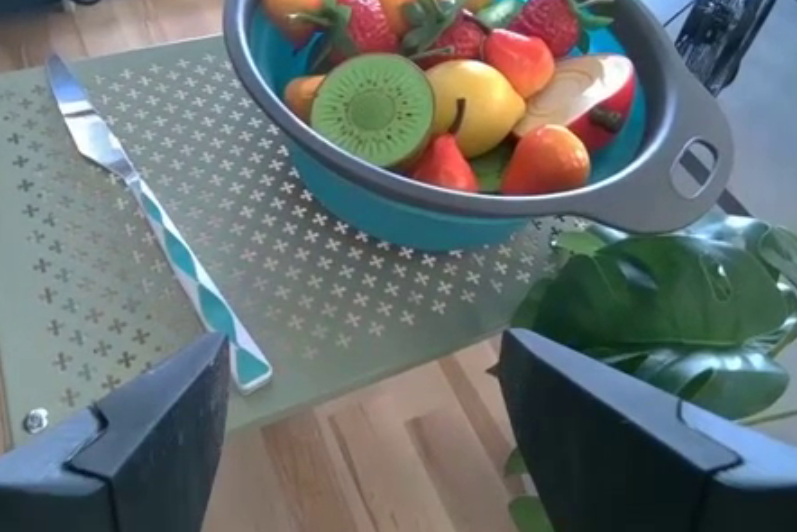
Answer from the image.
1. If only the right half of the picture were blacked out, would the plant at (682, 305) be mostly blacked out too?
Yes
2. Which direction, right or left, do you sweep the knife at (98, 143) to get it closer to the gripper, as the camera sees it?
Right
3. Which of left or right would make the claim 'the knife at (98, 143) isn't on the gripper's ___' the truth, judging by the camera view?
Right
